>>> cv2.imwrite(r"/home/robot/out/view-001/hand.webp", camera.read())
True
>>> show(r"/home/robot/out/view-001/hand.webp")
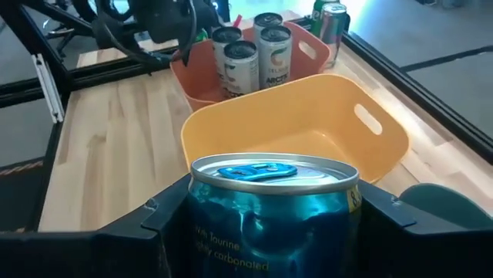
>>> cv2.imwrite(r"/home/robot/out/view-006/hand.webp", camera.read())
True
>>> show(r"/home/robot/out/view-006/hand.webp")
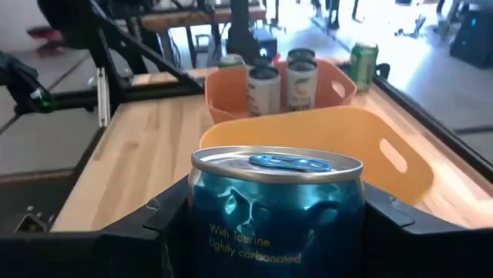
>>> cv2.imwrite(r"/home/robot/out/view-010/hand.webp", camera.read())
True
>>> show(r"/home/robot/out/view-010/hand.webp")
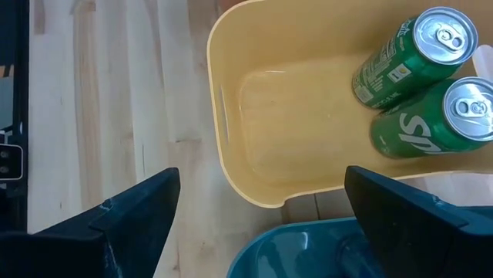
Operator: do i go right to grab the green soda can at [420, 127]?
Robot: yes
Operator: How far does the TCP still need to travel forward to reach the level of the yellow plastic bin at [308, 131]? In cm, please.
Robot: It's 20.8 cm.
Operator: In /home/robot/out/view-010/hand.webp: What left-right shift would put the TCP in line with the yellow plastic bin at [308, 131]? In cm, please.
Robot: Looks like 7.1 cm right.
